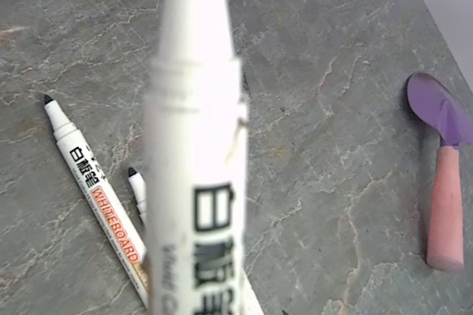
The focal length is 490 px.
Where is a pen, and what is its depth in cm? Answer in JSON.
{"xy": [194, 148], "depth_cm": 5.4}
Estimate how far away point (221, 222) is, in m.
0.057
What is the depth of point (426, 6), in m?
0.581
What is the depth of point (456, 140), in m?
0.438
